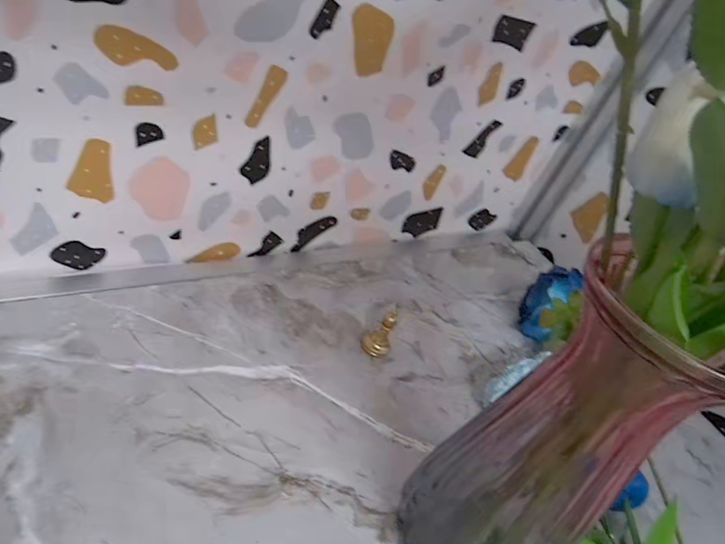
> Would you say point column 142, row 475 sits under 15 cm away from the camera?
No.
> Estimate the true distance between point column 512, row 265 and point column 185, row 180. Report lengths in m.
It comes to 0.40 m.
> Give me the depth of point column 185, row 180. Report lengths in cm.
About 53 cm from the camera.
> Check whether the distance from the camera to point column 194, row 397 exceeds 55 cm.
No.
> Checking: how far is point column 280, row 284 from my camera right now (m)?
Depth: 0.58 m.
